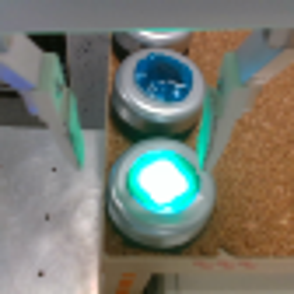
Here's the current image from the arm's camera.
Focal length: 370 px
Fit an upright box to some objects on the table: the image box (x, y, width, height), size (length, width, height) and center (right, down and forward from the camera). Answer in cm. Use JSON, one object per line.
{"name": "round silver button", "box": [108, 136, 106, 112], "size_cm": [6.6, 6.3, 3.9], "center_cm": [0.8, 3.2, 24.0]}
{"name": "round silver button", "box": [112, 49, 94, 84], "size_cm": [6.4, 5.9, 4.4], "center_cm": [0.8, -3.6, 27.9]}

